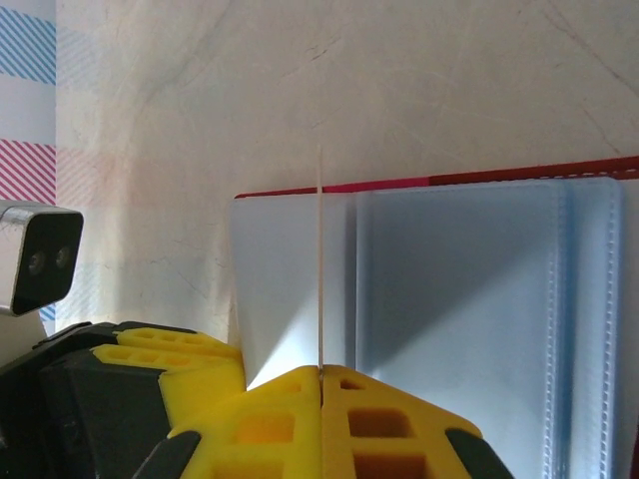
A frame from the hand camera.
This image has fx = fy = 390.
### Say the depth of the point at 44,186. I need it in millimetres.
567 mm

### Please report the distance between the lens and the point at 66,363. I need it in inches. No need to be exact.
6 in

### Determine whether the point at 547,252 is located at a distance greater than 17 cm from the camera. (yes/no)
no

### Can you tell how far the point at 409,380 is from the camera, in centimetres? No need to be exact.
11 cm

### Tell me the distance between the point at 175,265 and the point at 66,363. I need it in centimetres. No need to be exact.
11 cm

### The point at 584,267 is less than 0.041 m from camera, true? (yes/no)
no

